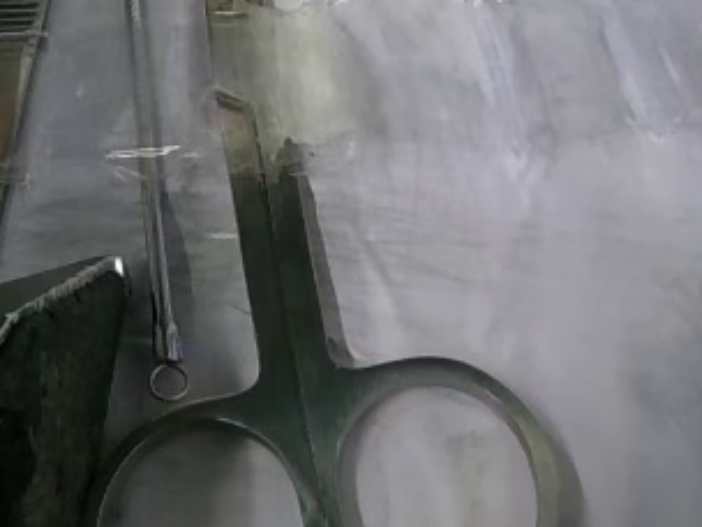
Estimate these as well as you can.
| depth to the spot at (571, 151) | 11.5 centimeters |
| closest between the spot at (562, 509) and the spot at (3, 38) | the spot at (562, 509) |
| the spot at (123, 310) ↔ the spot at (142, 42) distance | 4.6 centimeters |
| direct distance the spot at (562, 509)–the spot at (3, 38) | 9.9 centimeters |
